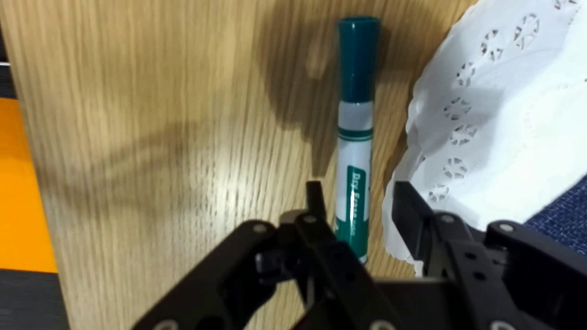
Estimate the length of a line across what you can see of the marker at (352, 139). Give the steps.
Actual size: about 1.6 cm
Edges: (338, 139), (372, 140)
Size in pixels = sqrt((372 - 338)^2 + (140 - 139)^2) = 34 px
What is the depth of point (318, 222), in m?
0.124
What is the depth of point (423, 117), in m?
0.167
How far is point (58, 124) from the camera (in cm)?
16.1
